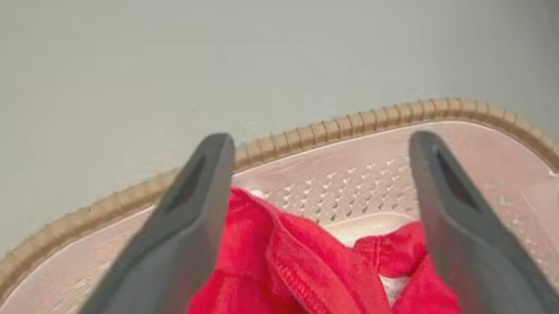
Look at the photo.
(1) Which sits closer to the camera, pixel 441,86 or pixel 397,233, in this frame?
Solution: pixel 397,233
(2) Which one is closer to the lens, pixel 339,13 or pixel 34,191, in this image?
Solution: pixel 34,191
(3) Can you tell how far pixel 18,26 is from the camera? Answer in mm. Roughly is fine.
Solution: 416 mm
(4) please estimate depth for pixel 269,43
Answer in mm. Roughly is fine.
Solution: 421 mm
